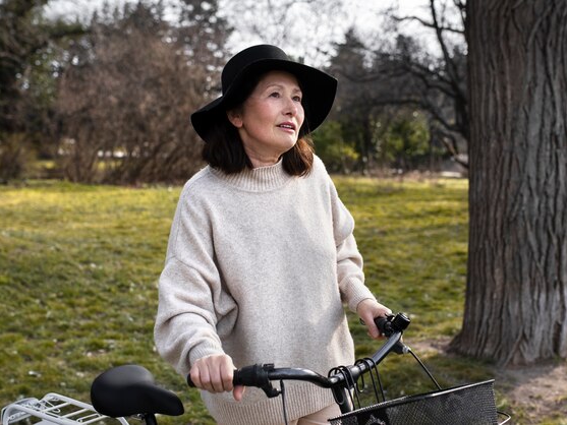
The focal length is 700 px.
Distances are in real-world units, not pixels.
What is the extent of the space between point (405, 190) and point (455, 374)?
13733 mm

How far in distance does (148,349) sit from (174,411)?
4.33 meters

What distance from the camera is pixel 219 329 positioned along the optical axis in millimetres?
2334

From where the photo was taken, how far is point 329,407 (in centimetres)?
247

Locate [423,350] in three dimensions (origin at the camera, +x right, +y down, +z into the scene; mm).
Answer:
(1165, 1144, 5835)

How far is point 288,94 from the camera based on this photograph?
7.74 feet

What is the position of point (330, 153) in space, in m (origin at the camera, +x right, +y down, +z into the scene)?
(1.47, -1.87, 22.03)

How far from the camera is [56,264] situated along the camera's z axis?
8.88 metres

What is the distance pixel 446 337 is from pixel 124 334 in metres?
3.02

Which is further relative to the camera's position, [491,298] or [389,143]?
[389,143]

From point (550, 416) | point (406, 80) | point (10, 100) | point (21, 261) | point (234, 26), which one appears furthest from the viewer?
point (10, 100)

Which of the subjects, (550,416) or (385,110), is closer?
(550,416)

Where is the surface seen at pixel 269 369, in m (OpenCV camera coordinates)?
(-0.03, 0.38, 1.70)

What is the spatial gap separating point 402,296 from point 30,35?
19184 mm

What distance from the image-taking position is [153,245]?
1076 cm

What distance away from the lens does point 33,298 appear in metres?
7.74

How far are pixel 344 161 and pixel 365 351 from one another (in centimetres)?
1630

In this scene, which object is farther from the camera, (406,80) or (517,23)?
(406,80)

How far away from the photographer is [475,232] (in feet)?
17.2

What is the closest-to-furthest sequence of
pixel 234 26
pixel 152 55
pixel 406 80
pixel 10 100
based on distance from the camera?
pixel 234 26 < pixel 406 80 < pixel 152 55 < pixel 10 100

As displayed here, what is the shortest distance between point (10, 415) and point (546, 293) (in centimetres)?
379

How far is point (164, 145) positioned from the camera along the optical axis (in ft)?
66.5

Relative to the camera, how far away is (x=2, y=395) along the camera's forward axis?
17.0ft
